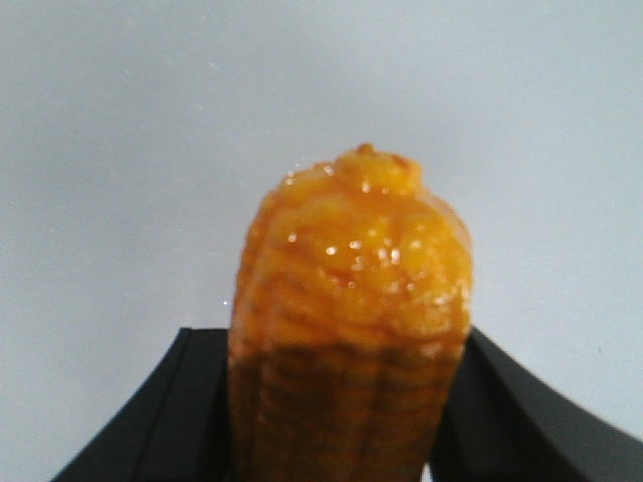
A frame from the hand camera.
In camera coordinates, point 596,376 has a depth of eight inches.
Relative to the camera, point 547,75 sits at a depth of seven inches.
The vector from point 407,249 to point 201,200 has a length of four inches.
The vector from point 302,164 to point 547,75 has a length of four inches.
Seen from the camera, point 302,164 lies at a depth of seven inches.
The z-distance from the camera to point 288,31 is seven inches.
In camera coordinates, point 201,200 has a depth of seven inches.
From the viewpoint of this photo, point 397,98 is seven inches away.
